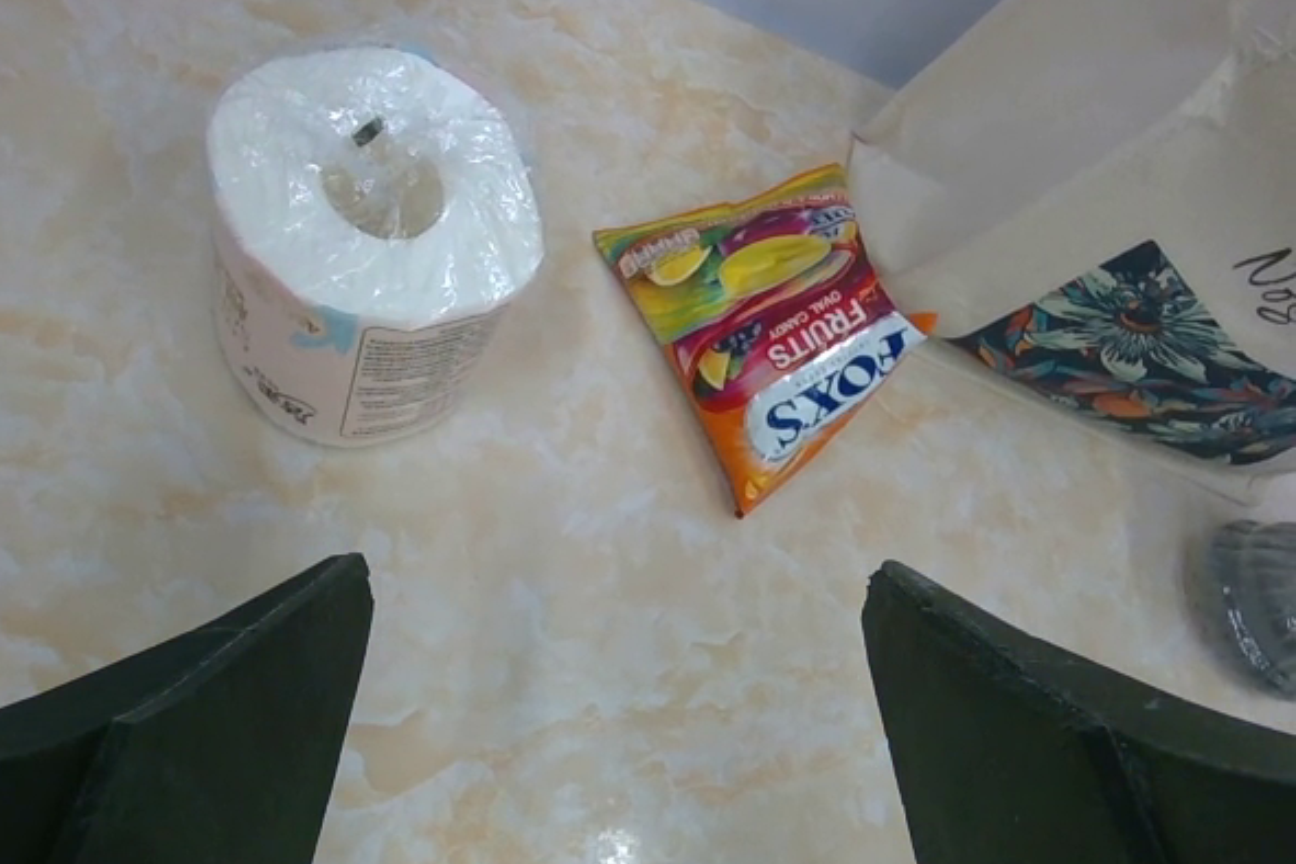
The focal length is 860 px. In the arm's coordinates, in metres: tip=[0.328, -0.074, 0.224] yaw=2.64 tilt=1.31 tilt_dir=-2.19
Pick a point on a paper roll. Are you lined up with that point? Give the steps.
Paper roll: at (378, 220)
Going straight down, the gripper lands at: (402, 726)
Offset right in the image ≈ -0.041 m
Offset up in the image ≈ 0.135 m
Image right, in the arm's axes = (cos(yaw), sin(yaw)) = (cos(2.64), sin(2.64)) = (-0.877, 0.481)
Image up, in the arm's axes = (-sin(yaw), cos(yaw)) = (-0.481, -0.877)
Move = offset right · image right + offset up · image up = -0.041 · (-0.877, 0.481) + 0.135 · (-0.481, -0.877) = (-0.029, -0.138) m
Goal = tip + move = (0.328, -0.074) + (-0.029, -0.138) = (0.299, -0.212) m
Length of the move = √((-0.029)² + (-0.138)²) = 0.141 m
Lined up (within 0.02 m)? 0.141 ≥ 0.02, so no
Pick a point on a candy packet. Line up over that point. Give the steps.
Candy packet: at (766, 308)
Going straight down, the gripper lands at: (402, 726)
Offset right in the image ≈ 0.136 m
Offset up in the image ≈ 0.185 m
Image right, in the arm's axes = (cos(yaw), sin(yaw)) = (cos(2.64), sin(2.64)) = (-0.877, 0.481)
Image up, in the arm's axes = (-sin(yaw), cos(yaw)) = (-0.481, -0.877)
Move = offset right · image right + offset up · image up = 0.136 · (-0.877, 0.481) + 0.185 · (-0.481, -0.877) = (-0.208, -0.097) m
Goal = tip + move = (0.328, -0.074) + (-0.208, -0.097) = (0.120, -0.171) m
Length of the move = √((-0.208)² + (-0.097)²) = 0.230 m
Lined up before the move (within 0.02 m)? 0.230 ≥ 0.02, so no
